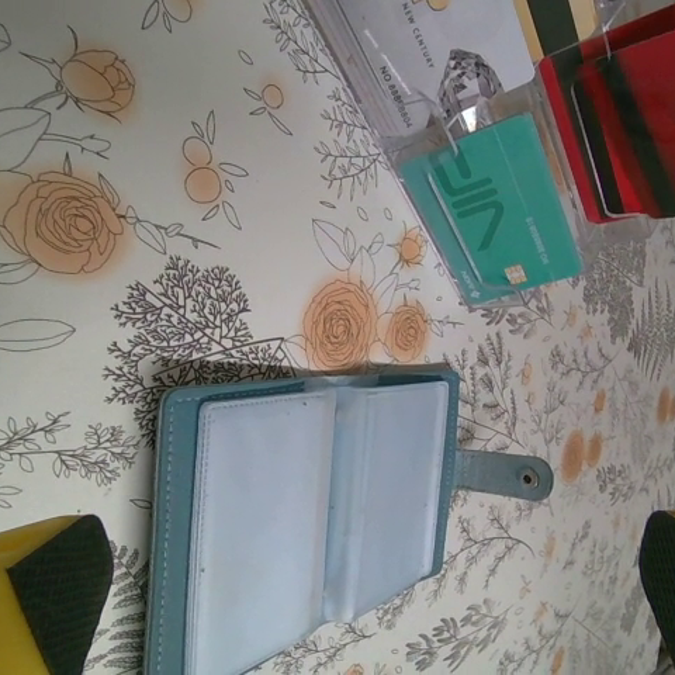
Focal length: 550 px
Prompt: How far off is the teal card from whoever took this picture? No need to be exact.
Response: 24 cm.

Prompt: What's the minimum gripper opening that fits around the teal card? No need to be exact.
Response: 6 cm.

